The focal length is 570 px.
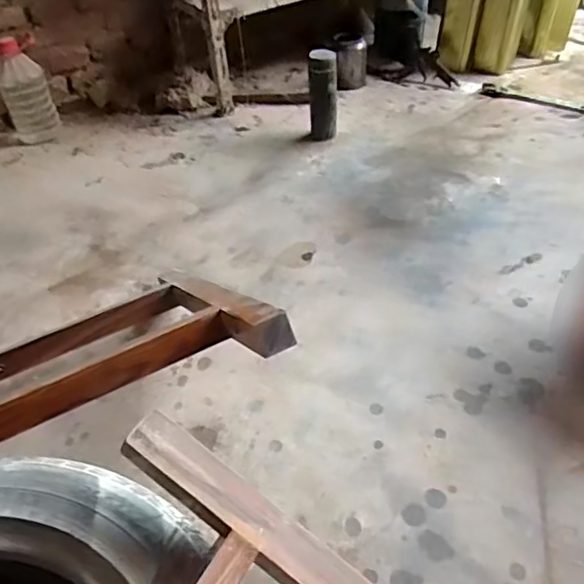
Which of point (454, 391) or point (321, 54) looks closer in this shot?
point (454, 391)

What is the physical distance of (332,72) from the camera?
1.311m

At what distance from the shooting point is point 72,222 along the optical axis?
47.85 inches

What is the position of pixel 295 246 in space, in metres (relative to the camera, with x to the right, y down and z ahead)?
(0.007, -0.090, 1.140)

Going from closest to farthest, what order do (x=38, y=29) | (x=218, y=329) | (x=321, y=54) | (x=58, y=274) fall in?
(x=218, y=329) → (x=58, y=274) → (x=321, y=54) → (x=38, y=29)

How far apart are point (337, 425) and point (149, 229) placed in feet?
1.986

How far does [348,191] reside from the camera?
126.0 centimetres

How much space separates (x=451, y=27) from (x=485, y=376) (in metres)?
1.129

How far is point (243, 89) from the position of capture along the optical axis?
5.409 feet

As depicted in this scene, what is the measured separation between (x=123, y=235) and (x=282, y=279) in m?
0.361

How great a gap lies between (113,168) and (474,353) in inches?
37.15

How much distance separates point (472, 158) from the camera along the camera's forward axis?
4.403ft

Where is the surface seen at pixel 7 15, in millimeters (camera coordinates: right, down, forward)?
(-701, -680, 1410)

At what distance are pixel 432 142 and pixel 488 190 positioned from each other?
0.781 ft

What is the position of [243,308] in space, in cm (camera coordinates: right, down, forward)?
(-5.5, 1.9, 65.6)

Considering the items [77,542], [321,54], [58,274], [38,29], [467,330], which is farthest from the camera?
[38,29]

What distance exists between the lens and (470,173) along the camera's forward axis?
4.224ft

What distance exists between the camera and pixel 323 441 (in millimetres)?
826

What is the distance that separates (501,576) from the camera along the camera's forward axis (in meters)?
0.676

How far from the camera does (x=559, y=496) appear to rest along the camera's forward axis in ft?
2.435

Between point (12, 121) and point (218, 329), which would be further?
point (12, 121)

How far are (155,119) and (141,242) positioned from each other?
551 mm
